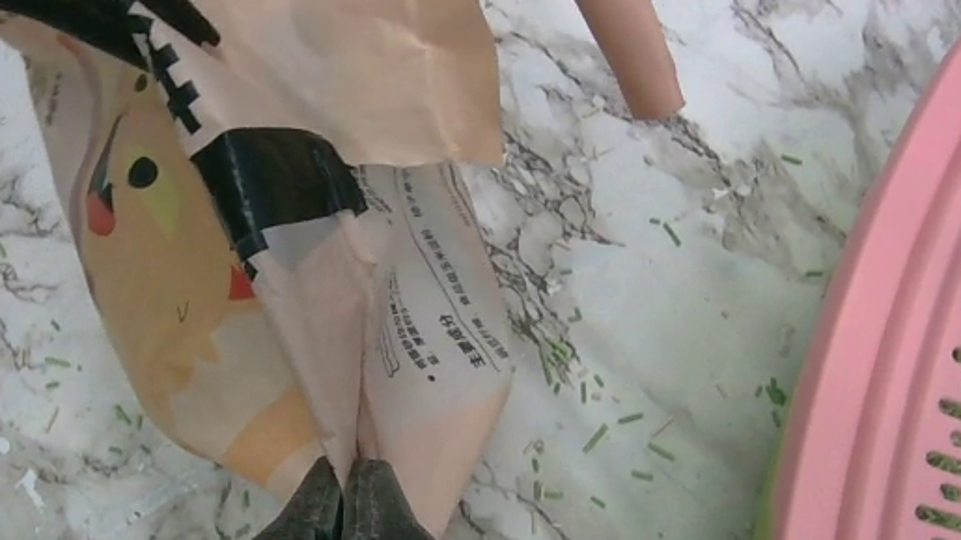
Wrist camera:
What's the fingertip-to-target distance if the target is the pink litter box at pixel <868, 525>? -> 4.9 in
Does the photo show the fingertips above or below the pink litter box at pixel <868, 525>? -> above
